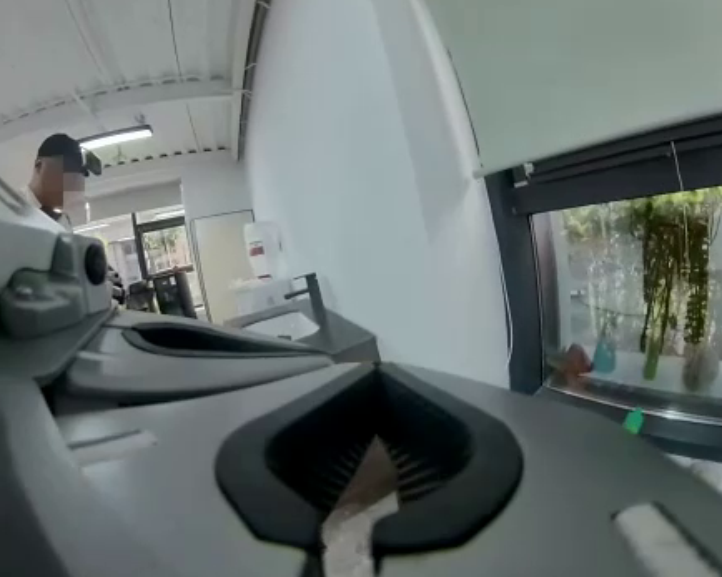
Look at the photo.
Along the viewing direction, how far away is the point at 188,235 in meters? No need to be exact. 3.1 m
depth of the point at 554,78
[meters] No need to be exact. 0.3 m
Camera-to-point at 518,177 range in meters? No need to be exact. 0.5 m
